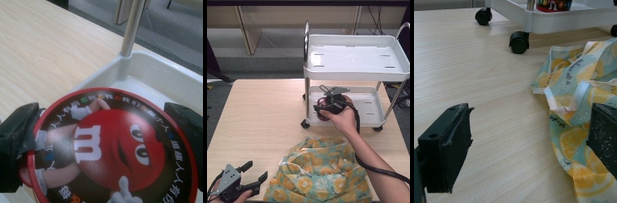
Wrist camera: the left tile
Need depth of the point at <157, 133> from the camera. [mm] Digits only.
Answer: 83
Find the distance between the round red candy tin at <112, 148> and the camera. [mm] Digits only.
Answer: 74
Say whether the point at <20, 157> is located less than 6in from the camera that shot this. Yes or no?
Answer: yes
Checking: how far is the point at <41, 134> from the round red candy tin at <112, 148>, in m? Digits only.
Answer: 0.030
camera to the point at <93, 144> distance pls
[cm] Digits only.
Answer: 7.4
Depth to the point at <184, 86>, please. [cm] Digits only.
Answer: 21.5
